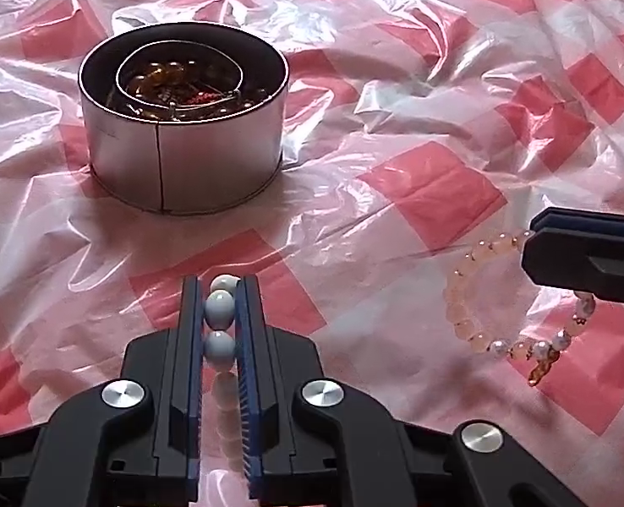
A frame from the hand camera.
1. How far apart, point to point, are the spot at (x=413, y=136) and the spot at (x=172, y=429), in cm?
22.6 centimeters
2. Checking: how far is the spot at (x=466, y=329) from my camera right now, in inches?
8.0 inches
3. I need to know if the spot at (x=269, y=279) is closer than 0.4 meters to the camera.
yep
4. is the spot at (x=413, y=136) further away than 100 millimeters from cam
yep
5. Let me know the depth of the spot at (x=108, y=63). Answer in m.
0.231 meters
